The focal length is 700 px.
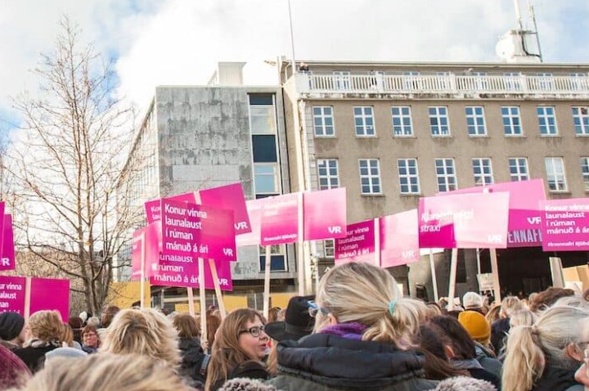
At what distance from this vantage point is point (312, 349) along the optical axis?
246cm

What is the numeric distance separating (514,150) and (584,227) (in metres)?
23.2

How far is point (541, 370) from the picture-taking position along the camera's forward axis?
3517mm

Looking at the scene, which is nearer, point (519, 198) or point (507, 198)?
point (507, 198)

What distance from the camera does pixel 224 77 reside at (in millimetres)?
40147

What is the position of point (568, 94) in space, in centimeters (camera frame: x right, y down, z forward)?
(1461, -538, 3716)

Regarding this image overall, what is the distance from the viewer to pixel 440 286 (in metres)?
30.3

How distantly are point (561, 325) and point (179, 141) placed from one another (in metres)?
32.5

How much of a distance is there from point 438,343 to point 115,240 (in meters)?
13.2

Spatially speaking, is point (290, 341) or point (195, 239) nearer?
point (290, 341)

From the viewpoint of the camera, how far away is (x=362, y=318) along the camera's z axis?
2657 mm

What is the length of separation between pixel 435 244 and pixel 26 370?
9.89m

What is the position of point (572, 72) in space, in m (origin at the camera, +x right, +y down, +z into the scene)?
(16.78, -7.44, 42.16)

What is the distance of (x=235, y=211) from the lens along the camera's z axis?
12201mm

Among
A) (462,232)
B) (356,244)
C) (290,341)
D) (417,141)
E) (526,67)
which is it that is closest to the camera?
(290,341)

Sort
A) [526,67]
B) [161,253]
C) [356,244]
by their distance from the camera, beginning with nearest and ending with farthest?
[161,253], [356,244], [526,67]

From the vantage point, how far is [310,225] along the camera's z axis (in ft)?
43.1

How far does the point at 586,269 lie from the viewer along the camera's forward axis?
1442 centimetres

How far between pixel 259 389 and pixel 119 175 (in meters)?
14.3

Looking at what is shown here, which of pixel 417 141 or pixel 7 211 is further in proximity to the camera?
pixel 417 141

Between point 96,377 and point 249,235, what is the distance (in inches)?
475

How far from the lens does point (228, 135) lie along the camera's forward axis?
35.9 meters

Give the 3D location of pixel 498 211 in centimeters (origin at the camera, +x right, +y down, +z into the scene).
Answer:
(345, 27, 1181)
